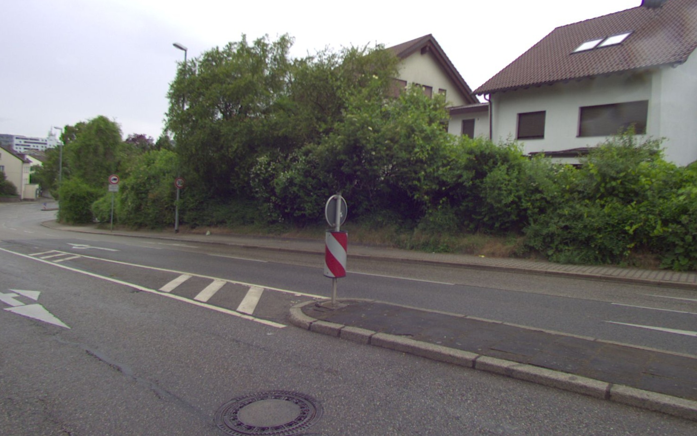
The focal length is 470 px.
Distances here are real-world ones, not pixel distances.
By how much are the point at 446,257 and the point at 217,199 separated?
14735 mm

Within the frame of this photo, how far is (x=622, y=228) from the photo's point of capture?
12036mm

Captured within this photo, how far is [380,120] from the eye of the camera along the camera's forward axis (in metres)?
18.4

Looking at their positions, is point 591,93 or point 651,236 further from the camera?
point 591,93

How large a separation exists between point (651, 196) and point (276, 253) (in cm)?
1195

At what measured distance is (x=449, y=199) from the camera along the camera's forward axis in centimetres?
1696

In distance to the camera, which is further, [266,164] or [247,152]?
[247,152]

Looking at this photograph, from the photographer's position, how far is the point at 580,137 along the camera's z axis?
2160 cm

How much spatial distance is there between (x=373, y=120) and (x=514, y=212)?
6231 millimetres

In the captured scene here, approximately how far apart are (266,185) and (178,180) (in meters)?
7.96

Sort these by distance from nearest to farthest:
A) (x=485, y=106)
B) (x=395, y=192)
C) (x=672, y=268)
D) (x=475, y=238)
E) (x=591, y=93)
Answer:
(x=672, y=268) → (x=475, y=238) → (x=395, y=192) → (x=591, y=93) → (x=485, y=106)

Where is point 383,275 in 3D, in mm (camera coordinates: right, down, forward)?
(809, 1311, 11112)

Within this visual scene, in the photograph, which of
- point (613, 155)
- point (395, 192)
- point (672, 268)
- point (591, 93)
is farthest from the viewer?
point (591, 93)

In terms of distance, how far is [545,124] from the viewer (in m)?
23.0

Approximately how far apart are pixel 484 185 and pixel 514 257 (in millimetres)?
2585

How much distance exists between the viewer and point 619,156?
40.5ft

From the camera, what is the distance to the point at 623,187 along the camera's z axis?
491 inches

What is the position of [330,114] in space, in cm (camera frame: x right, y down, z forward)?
(-74, -404, 1848)

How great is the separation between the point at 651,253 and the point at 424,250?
20.9 feet

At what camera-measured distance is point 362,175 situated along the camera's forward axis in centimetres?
1751

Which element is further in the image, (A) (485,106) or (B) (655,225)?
(A) (485,106)

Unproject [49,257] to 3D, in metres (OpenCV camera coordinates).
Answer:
(-9.08, 1.15, 14.00)

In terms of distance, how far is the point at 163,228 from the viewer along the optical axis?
27.5 m
